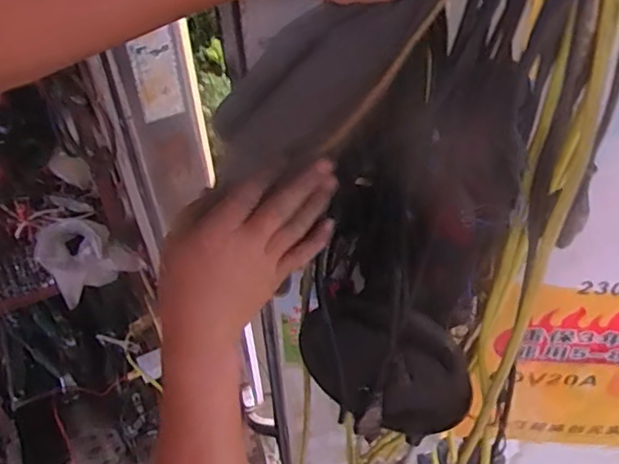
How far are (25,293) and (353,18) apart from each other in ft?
2.909

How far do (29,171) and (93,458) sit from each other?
1.952ft

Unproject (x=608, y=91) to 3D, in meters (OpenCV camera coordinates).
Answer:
(0.159, -0.075, 0.298)

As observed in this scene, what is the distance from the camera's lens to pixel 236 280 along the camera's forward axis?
399mm

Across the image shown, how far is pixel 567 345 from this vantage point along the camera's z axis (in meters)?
0.642

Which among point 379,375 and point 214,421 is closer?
point 214,421

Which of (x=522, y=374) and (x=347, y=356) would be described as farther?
(x=522, y=374)

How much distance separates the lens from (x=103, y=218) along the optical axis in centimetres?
100.9

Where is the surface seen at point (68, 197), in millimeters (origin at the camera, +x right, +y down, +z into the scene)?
(-437, -62, 1015)

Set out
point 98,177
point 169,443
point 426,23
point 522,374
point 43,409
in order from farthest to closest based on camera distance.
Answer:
point 43,409 > point 98,177 > point 522,374 > point 169,443 > point 426,23

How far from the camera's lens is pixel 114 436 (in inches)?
45.78

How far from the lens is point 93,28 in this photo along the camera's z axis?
32.2cm

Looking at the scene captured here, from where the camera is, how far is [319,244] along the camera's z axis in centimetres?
42.8

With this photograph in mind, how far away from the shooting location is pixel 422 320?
44.5 centimetres

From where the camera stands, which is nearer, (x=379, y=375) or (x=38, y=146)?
(x=379, y=375)

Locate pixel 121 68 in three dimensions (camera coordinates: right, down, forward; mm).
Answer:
(-203, -177, 605)

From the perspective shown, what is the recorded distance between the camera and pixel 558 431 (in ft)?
2.522

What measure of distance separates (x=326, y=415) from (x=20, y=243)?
653 millimetres

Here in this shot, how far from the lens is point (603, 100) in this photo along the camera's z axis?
30.0cm

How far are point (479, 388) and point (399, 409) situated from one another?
8.6 centimetres

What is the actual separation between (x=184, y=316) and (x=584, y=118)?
0.929 feet

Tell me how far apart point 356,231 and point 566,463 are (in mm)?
595

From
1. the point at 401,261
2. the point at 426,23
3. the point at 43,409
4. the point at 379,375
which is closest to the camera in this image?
the point at 426,23
